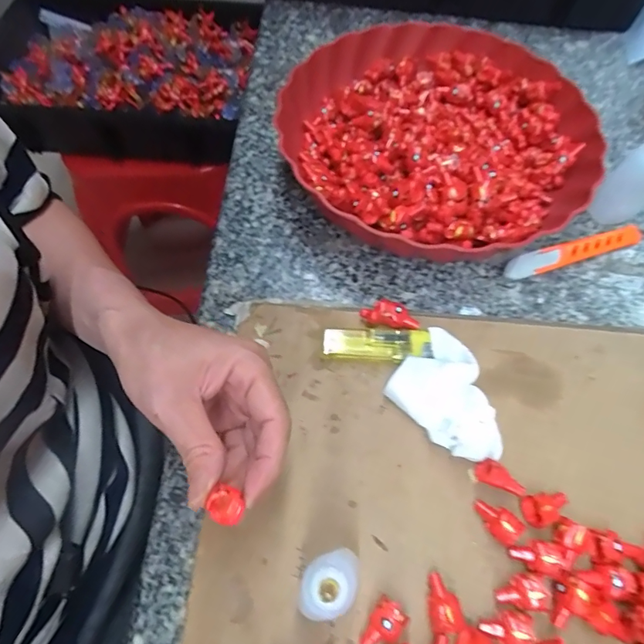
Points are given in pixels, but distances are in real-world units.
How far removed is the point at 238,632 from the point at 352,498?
8.8 centimetres

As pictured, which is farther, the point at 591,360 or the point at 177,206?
the point at 177,206

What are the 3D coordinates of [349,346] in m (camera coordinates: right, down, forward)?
(0.018, 0.016, 0.286)

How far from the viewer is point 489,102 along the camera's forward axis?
1.266ft

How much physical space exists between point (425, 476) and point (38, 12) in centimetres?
97.8

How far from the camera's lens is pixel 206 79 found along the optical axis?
67.5 centimetres

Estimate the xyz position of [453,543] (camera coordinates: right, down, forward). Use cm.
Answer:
(7.3, 12.3, 24.4)

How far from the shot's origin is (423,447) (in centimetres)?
26.6

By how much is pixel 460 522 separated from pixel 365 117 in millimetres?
297

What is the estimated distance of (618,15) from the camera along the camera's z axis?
0.490 m

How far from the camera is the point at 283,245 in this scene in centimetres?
34.2

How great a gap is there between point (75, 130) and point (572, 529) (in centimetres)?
74.5

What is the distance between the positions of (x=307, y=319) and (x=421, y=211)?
0.108 metres

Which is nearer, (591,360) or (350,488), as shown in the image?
(350,488)

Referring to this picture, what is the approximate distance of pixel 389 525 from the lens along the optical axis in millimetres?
247

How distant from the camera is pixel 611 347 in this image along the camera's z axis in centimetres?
29.8

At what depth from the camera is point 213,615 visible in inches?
9.06

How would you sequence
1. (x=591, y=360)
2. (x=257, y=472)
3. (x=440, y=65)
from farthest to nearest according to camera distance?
1. (x=440, y=65)
2. (x=591, y=360)
3. (x=257, y=472)

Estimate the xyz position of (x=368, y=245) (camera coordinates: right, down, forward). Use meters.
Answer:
(0.036, -0.059, 0.338)

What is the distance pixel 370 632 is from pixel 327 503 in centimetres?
6.4

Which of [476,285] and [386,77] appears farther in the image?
[386,77]

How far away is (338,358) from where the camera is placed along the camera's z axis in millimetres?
289

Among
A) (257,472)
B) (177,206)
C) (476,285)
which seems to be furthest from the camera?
(177,206)
